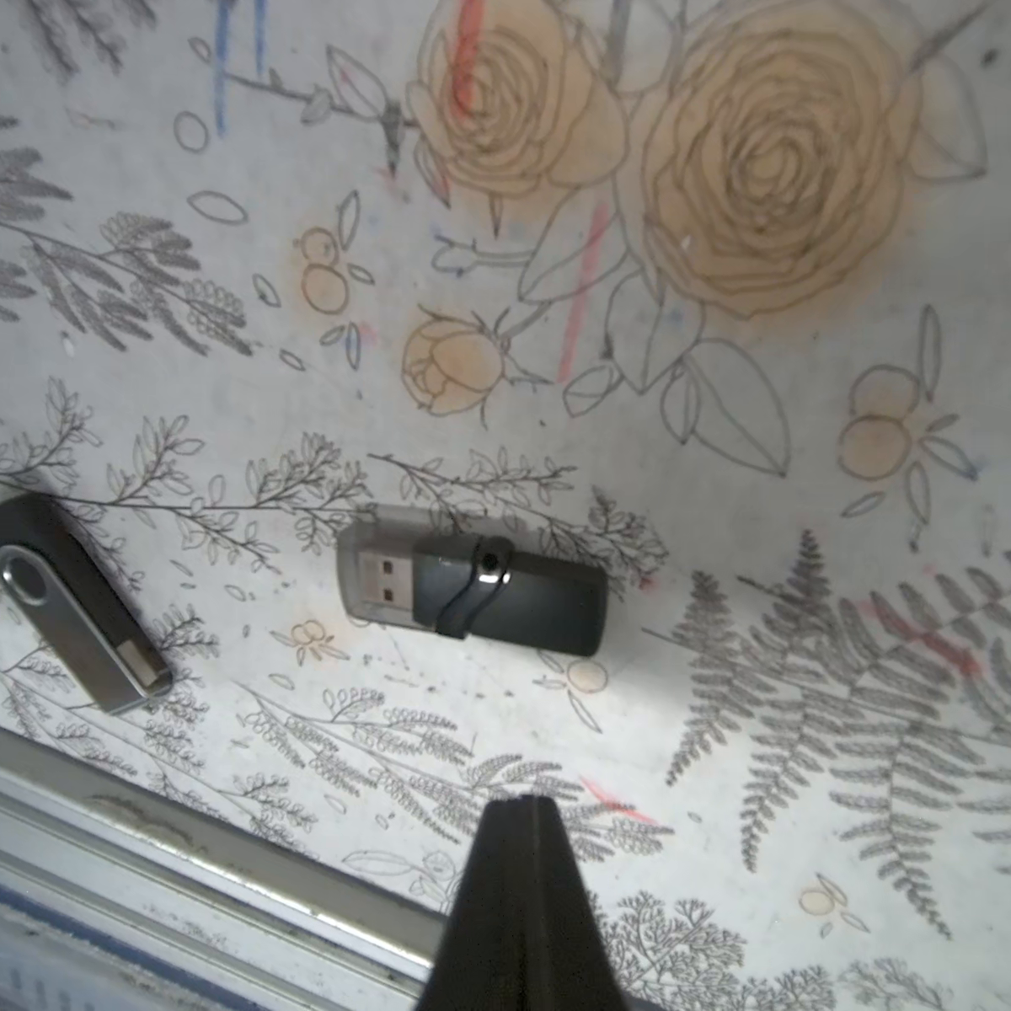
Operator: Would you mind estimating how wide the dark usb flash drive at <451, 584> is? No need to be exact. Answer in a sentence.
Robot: In reality, the dark usb flash drive at <451, 584> is 2cm wide.
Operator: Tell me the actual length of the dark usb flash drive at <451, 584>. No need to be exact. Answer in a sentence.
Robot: The true length of the dark usb flash drive at <451, 584>, not its pixel size, is 5cm.
